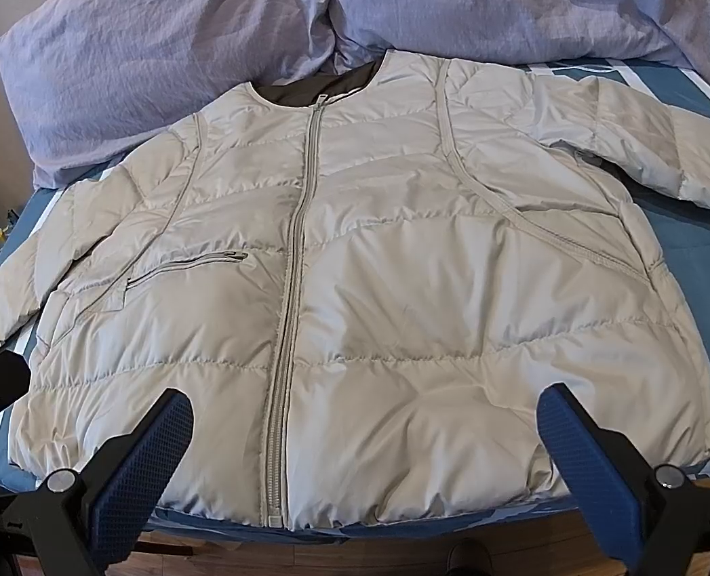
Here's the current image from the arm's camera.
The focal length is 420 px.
Camera-to-pixel (177, 399) range (cm)?

10.8 centimeters

How far is pixel (299, 158) away from pixel (420, 312) (cm)?

24.7 centimeters

How far from pixel (177, 399) is pixel (667, 278) (cm)?

30.3 centimeters

